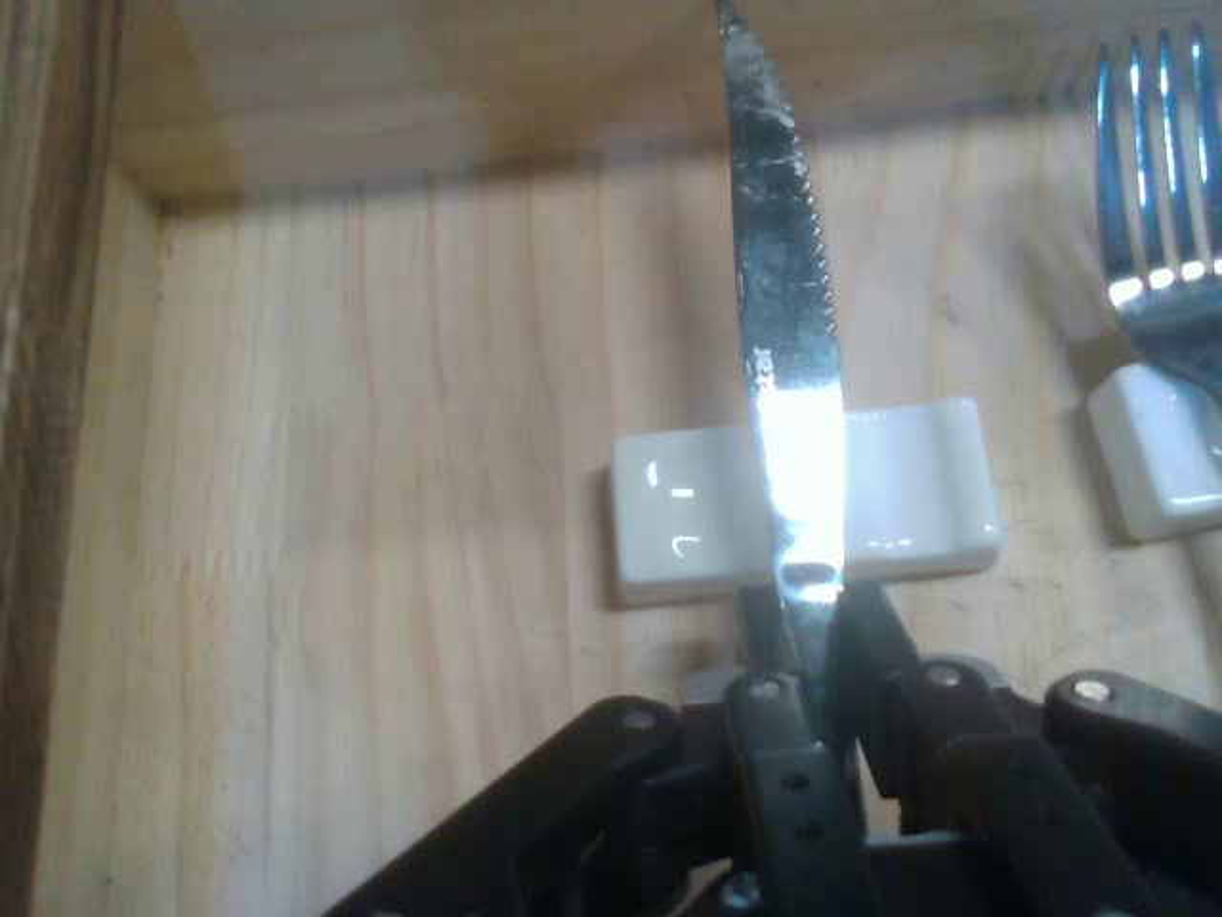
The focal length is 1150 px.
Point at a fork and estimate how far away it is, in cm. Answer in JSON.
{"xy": [1169, 304], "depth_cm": 21.9}
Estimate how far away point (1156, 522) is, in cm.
22.1
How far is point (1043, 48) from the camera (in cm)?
24.9
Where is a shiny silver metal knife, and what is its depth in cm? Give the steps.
Location: (787, 319)
Endpoints: (744, 349), (835, 339)
Apparent size = sqrt((835 - 744)^2 + (349 - 339)^2) = 92 px
Physical size: about 1.4 cm
Distance = focal length * physical size / apparent size = 1150 * 1.4 / 92 = 17.5 cm
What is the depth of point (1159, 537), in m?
0.228
